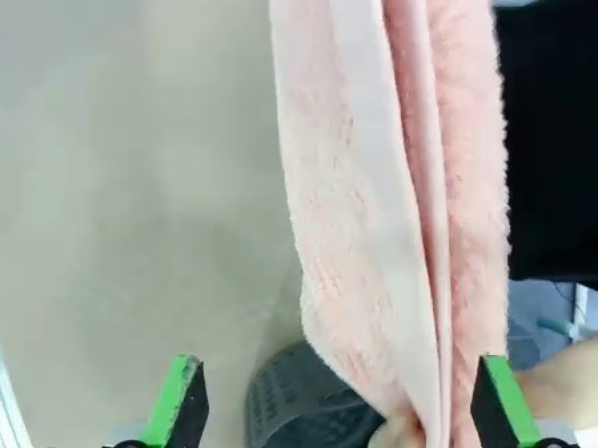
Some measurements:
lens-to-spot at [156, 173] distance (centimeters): 54.7
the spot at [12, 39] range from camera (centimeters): 48.7
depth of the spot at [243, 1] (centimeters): 54.6
